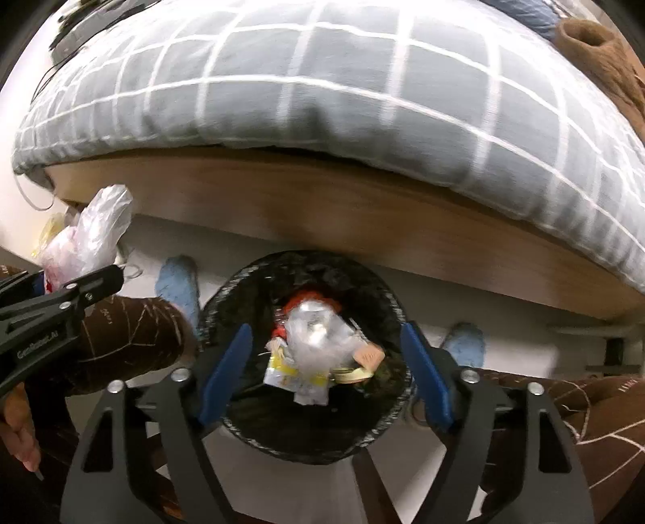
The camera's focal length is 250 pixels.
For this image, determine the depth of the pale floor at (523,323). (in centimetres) around 51.7 cm
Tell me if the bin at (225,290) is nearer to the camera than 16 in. yes
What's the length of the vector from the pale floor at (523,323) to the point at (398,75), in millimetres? around 715 mm
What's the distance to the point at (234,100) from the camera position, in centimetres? around 9.9 cm
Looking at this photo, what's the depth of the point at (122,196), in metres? around 0.115 m
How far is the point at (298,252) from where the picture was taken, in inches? around 12.4 in
